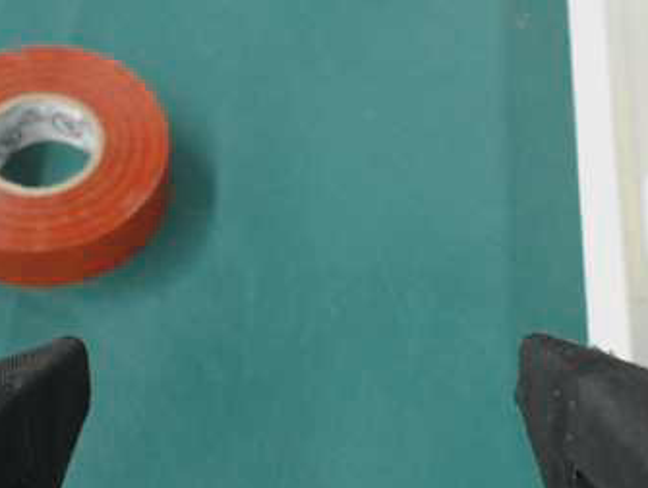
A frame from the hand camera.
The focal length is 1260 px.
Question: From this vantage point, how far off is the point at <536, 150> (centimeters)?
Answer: 38.6

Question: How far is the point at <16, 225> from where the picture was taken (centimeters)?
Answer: 34.0

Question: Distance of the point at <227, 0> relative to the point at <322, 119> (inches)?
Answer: 2.2

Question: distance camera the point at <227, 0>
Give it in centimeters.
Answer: 41.2

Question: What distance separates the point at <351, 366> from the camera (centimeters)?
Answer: 34.1

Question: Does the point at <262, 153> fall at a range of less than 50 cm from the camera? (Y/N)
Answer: Y

